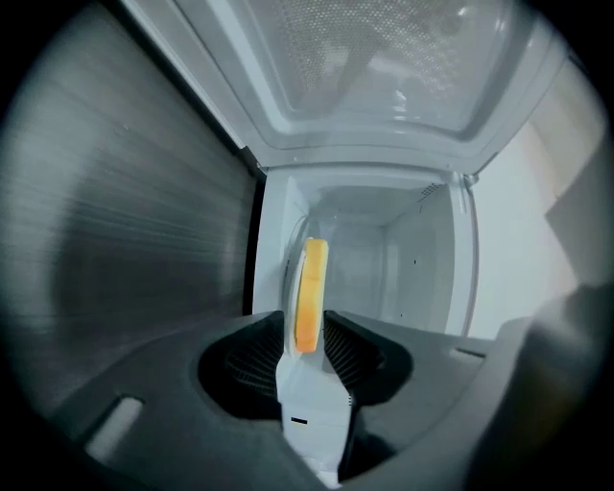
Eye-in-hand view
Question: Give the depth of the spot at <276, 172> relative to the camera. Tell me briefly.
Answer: That's 5.8 inches.

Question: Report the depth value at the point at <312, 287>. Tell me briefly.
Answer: About 4.8 inches.

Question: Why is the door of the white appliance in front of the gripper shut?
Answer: It isn't shut; the appliance's door is open, showing the empty-looking space inside.

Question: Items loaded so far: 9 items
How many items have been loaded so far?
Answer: 9 items

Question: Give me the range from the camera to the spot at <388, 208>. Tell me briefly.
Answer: 9.0 inches.

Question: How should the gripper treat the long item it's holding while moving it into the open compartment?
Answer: Grip gently and avoid bumping the walls

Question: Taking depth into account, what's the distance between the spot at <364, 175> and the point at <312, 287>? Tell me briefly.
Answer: I'd say 4.9 inches.

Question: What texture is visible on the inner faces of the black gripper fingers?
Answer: Parallel ridges

